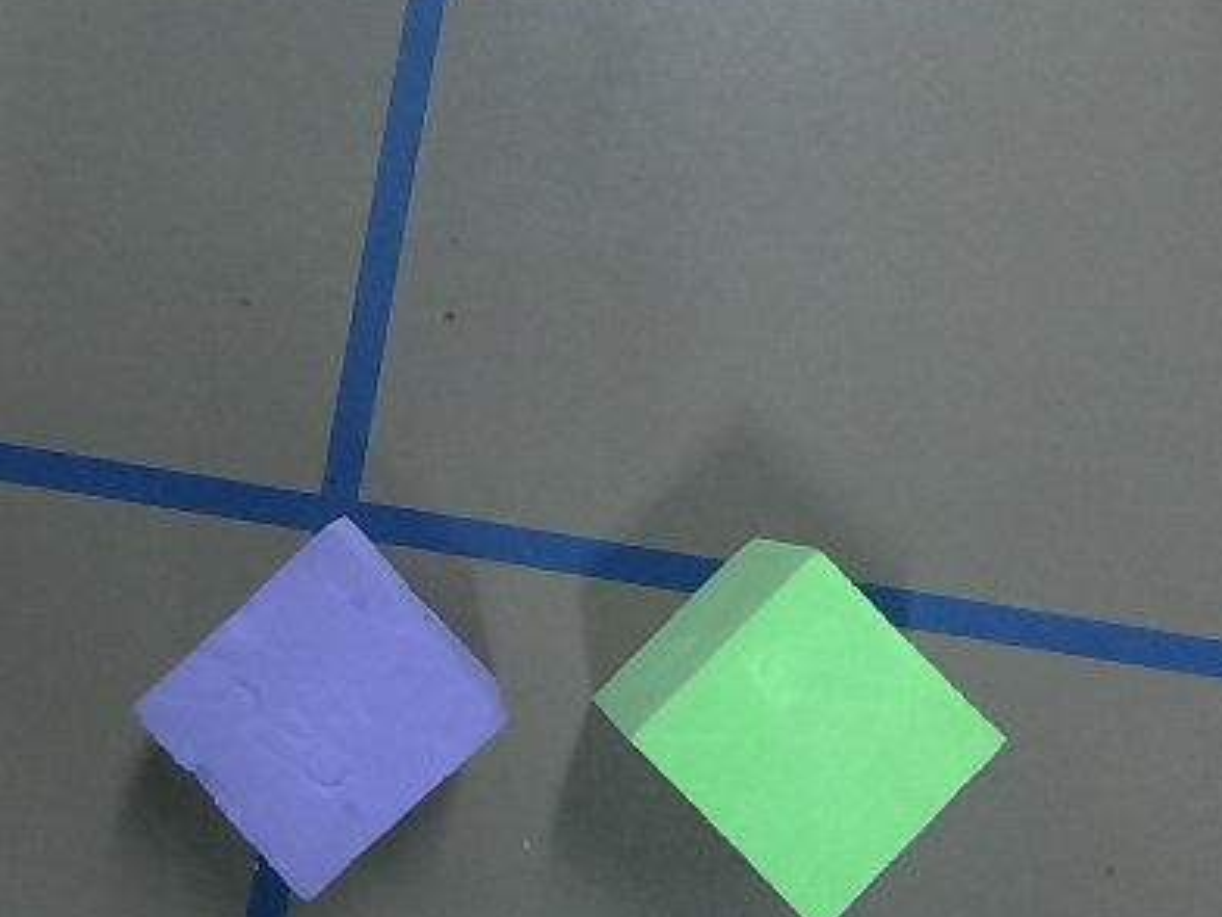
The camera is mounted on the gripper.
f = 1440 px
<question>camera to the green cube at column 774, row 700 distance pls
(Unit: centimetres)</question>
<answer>31.8</answer>
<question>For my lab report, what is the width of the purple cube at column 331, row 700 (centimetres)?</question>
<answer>6.3</answer>
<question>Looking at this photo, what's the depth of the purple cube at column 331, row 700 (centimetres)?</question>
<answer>31.9</answer>
